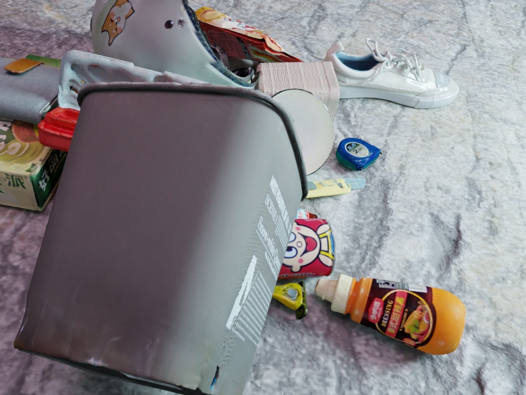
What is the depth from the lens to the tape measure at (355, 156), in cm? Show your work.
Edge pixels: (338, 144), (373, 162)
True span across the view ~ 5.6 cm
Span in pixels = sqrt((373 - 338)**2 + (162 - 144)**2) = 39 px
Focal length ~ 500 px
Distance = focal length * true span / span in pixels = 500 * 5.6 / 39 = 71.8 cm
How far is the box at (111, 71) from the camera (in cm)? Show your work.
Edge pixels: (41, 143), (179, 74)
True span across the view ~ 17.7 cm
Span in pixels = sqrt((179 - 41)**2 + (143 - 74)**2) = 154 px
Distance = focal length * true span / span in pixels = 500 * 17.7 / 154 = 57.5 cm
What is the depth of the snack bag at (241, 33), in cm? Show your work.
Edge pixels: (195, 11), (301, 61)
True span across the view ~ 19.1 cm
Span in pixels = sqrt((301 - 195)**2 + (61 - 11)**2) = 117 px
Distance = focal length * true span / span in pixels = 500 * 19.1 / 117 = 81.6 cm
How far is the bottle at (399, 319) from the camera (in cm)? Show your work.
Edge pixels: (317, 282), (463, 330)
True span across the view ~ 16.2 cm
Span in pixels = sqrt((463 - 317)**2 + (330 - 282)**2) = 154 px
Distance = focal length * true span / span in pixels = 500 * 16.2 / 154 = 52.6 cm
